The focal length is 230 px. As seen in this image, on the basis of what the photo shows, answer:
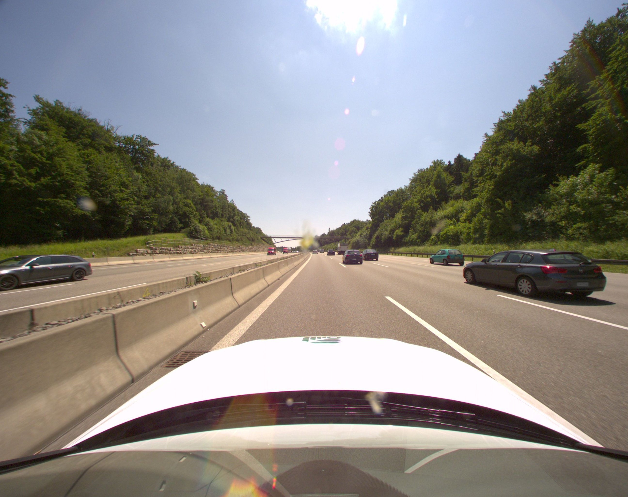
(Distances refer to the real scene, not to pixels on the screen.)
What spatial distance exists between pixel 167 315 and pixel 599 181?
3216cm

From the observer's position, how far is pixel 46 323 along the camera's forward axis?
126 inches

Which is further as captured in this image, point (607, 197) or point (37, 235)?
point (37, 235)

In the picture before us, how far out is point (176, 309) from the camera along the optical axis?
3.89 meters

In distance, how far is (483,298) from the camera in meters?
6.87

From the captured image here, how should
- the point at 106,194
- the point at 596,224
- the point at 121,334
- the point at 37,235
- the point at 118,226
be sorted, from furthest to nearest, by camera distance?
the point at 118,226 → the point at 106,194 → the point at 37,235 → the point at 596,224 → the point at 121,334

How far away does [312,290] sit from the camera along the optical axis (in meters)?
8.62

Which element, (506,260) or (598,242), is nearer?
(506,260)

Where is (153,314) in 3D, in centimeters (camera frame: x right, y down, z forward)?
(-235, 94, 334)

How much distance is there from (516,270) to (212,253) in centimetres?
6172

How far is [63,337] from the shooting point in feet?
7.16

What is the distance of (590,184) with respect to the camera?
2224 centimetres

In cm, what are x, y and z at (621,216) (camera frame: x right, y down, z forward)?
(2297, -230, 1779)

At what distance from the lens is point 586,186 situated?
2232 centimetres

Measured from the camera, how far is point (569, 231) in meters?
22.3

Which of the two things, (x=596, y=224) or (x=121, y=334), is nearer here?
(x=121, y=334)

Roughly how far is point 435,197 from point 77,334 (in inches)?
2970

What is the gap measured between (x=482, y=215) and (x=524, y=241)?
52.5 ft

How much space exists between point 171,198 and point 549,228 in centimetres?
6934

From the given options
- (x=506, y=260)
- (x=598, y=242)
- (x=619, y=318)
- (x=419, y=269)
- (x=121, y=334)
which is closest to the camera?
(x=121, y=334)

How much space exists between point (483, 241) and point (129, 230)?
61.6 m

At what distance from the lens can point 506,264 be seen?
26.4ft

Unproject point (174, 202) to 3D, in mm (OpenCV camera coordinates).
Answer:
(-38862, -11831, 63345)
